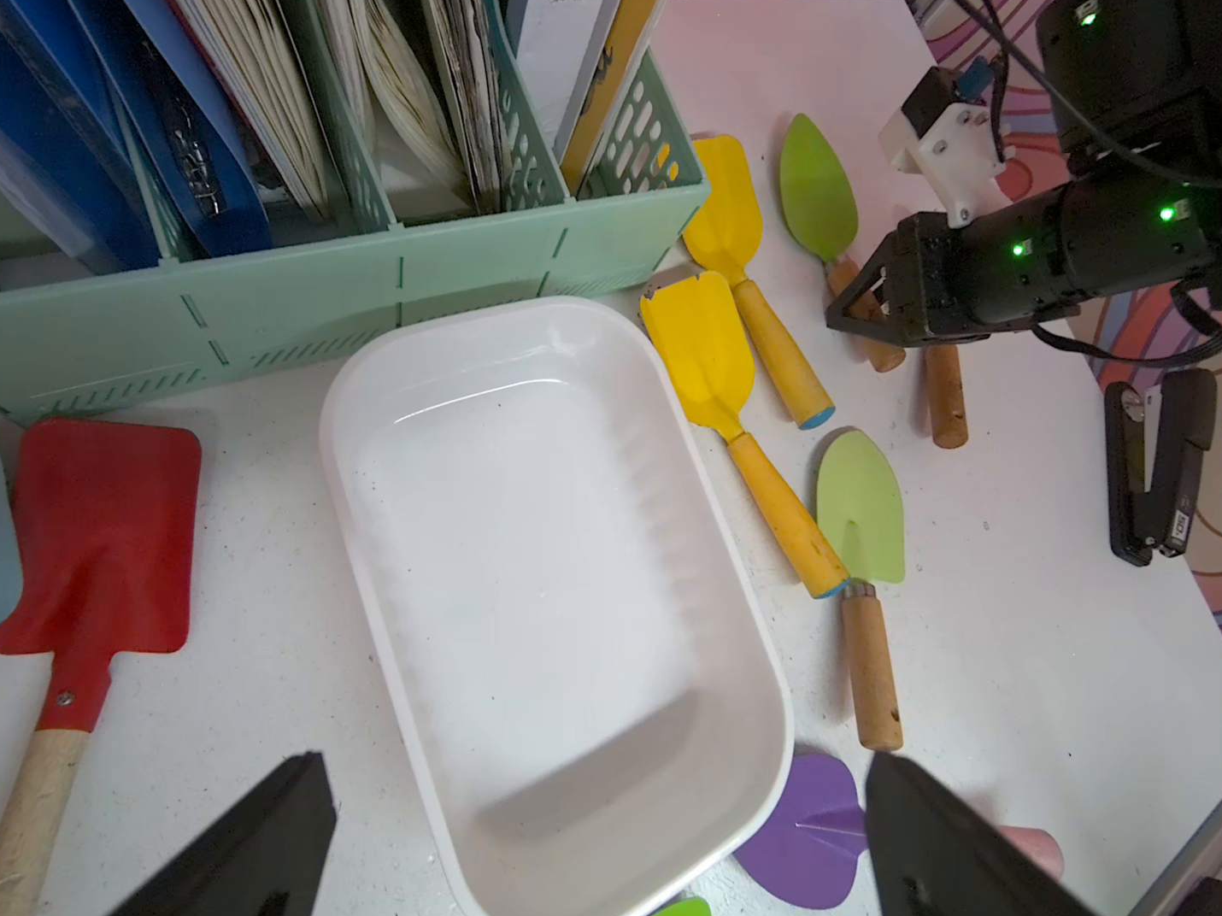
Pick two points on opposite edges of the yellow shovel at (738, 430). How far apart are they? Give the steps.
Actual size ≈ 18.9 cm
Edge pixels: (677, 282), (800, 578)
Size in pixels = √((800 - 677)² + (578 - 282)²) = 321 px
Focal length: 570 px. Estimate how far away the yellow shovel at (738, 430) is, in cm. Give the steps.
Distance from the camera = focal length · actual size / size in pixels = 570 · 18.9 / 321 = 33.6 cm
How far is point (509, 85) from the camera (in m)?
0.29
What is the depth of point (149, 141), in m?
0.21
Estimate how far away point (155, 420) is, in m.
0.27
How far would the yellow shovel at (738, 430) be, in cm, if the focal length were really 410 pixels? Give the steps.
Distance from the camera = focal length · actual size / size in pixels = 410 · 18.9 / 321 = 24.1 cm
